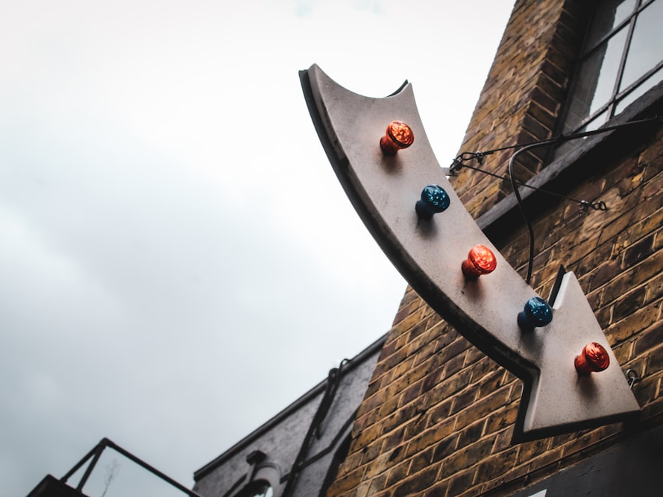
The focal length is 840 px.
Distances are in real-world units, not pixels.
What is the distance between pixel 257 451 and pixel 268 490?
608 mm

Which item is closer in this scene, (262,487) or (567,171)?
(567,171)

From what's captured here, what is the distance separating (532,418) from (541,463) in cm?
50

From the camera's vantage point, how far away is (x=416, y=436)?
130 inches

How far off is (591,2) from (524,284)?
11.3 ft

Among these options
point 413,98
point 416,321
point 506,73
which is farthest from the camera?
point 506,73

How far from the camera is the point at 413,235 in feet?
7.60

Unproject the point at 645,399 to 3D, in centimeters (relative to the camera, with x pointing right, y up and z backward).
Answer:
(90, -43, -237)

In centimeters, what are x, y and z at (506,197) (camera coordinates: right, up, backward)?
(79, 23, -375)

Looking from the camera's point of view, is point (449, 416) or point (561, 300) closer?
point (561, 300)

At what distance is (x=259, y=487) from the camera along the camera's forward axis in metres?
11.4

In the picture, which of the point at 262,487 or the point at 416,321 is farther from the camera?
the point at 262,487

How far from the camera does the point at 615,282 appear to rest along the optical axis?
2.85m

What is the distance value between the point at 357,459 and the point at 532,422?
5.12 feet

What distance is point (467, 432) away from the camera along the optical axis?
3016 mm

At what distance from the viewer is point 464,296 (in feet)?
7.58

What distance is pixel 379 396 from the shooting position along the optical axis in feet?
12.5

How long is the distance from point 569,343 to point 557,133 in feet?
7.68

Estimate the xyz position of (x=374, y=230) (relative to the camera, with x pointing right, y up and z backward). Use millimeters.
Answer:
(117, 49, -2289)

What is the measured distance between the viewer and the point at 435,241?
7.75 feet

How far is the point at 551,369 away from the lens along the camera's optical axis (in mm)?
2297

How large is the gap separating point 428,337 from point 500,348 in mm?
1491

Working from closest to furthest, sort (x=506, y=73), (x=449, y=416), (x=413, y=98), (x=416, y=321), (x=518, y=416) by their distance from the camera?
(x=518, y=416)
(x=413, y=98)
(x=449, y=416)
(x=416, y=321)
(x=506, y=73)
